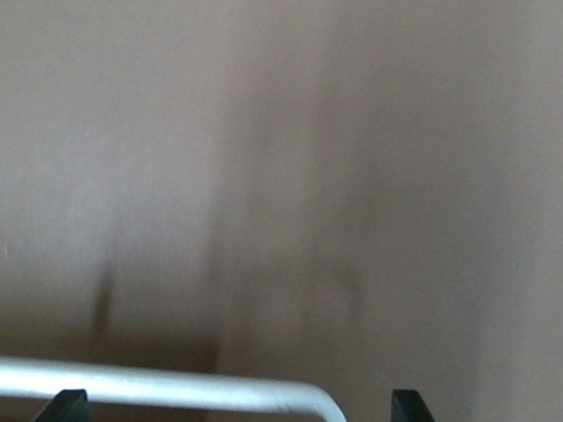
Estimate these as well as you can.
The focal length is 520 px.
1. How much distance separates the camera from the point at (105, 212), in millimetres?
around 334 millimetres
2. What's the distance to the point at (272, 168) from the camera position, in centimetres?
around 34.7 centimetres
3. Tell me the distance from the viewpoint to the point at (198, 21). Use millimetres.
around 336 millimetres
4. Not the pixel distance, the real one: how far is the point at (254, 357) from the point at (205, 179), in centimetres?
around 12.6 centimetres
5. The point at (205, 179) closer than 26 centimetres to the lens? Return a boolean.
false
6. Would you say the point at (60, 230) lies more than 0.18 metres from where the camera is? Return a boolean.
true
